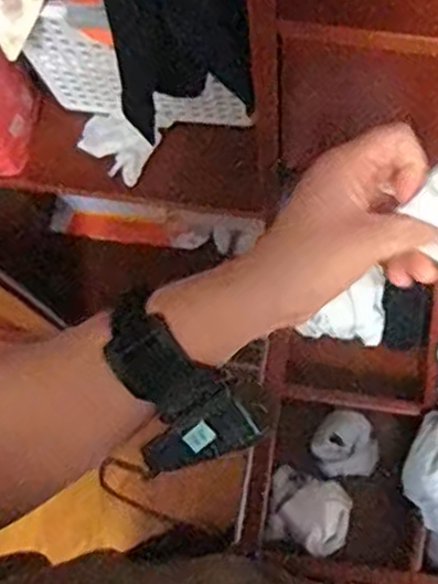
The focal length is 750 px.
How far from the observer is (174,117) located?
0.799 m

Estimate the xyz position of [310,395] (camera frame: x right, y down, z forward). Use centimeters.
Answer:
(8.0, 8.9, 64.3)

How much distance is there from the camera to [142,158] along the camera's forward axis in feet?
2.608

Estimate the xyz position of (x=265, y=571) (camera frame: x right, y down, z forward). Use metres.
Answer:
(0.029, 0.169, 0.456)

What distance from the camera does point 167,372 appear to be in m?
0.398

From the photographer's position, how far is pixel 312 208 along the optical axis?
1.208 ft

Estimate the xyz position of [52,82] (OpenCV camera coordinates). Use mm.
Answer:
(-167, -213, 770)

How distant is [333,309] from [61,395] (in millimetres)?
323

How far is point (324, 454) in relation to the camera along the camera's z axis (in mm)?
626

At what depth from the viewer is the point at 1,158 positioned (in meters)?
0.796

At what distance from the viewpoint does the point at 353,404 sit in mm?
633

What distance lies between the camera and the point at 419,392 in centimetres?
62.6

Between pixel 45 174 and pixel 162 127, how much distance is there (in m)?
0.148

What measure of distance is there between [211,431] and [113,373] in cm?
5.9

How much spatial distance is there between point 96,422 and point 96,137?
19.00 inches

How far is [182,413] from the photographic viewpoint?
0.399 metres
